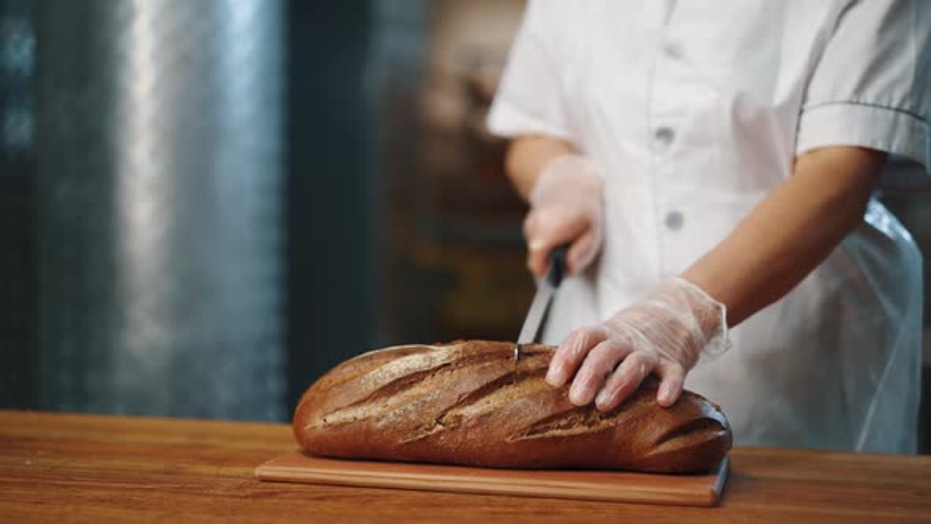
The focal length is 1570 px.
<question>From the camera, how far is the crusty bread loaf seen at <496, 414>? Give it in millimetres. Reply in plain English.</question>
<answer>Looking through the camera, the crusty bread loaf seen at <496, 414> is about 1277 millimetres away.</answer>
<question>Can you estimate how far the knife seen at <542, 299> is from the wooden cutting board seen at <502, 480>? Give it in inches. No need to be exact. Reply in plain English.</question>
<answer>In the real scene, the wooden cutting board seen at <502, 480> and the knife seen at <542, 299> are separated by 11 inches, point to point.</answer>
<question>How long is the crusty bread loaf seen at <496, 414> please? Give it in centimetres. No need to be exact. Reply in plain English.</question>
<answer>The longest visible dimension of the crusty bread loaf seen at <496, 414> is 35 centimetres.</answer>
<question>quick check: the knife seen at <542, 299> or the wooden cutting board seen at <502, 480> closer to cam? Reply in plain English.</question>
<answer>In this photo, of the knife seen at <542, 299> and the wooden cutting board seen at <502, 480>, the one closer to the camera is the wooden cutting board.</answer>
